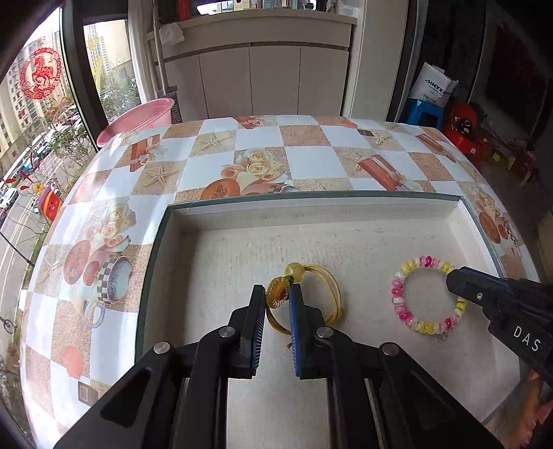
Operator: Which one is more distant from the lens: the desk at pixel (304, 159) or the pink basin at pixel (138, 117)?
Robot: The pink basin
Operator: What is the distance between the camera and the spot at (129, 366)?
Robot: 10.8 cm
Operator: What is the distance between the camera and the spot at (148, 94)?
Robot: 91.4 cm
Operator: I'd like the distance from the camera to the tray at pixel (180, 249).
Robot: 16.0 cm
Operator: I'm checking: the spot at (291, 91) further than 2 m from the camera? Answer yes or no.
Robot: No
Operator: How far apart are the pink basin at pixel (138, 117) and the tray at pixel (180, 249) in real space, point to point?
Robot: 104.9 cm
